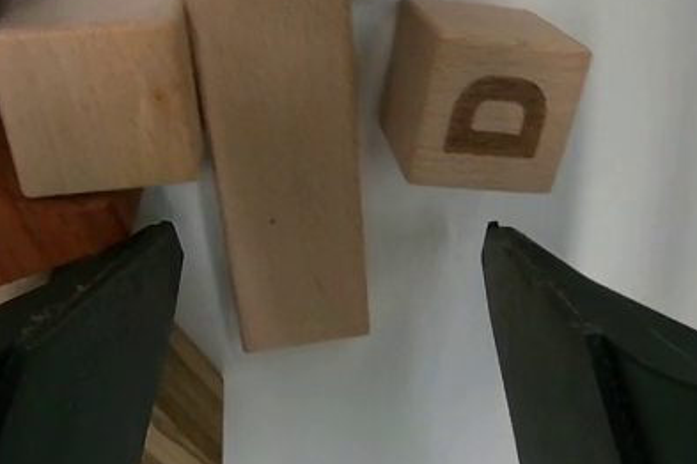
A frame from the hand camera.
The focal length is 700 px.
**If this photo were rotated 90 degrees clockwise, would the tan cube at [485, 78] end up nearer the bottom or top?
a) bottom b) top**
a

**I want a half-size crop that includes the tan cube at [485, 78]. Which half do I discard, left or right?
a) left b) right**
a

